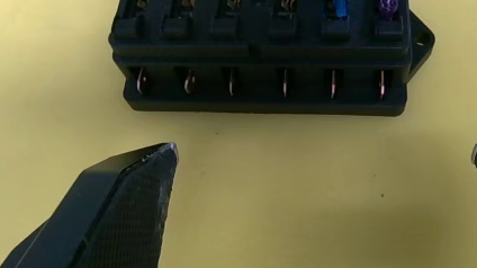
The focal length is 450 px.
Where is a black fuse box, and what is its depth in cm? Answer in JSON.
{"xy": [231, 34], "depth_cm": 12.5}
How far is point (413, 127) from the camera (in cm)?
13.9
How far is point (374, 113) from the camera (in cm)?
13.9
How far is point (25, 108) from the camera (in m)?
0.152
